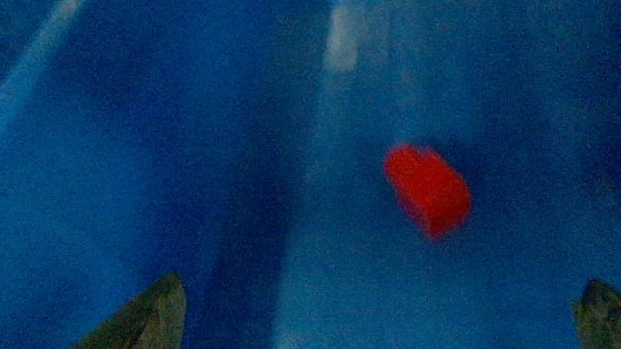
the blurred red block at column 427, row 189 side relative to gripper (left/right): right
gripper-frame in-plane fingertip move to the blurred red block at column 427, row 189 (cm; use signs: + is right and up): 4.4, -7.6
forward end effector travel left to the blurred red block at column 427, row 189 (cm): 17.2
